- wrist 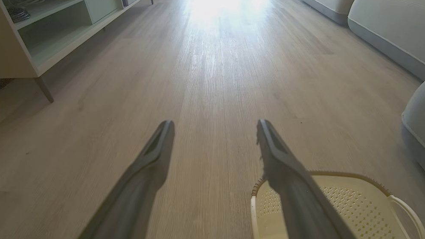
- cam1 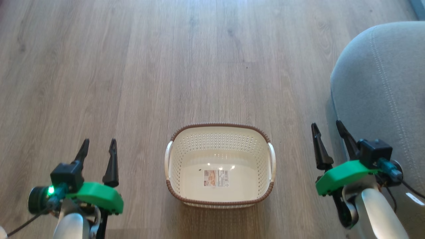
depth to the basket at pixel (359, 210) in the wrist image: 48.3 centimeters
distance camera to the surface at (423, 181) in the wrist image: 59.9 centimeters
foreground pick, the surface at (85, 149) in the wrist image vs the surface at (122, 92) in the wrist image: The surface at (85, 149) in the wrist image
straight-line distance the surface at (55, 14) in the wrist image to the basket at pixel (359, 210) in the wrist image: 164.9 centimeters
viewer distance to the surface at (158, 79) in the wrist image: 109.1 centimeters
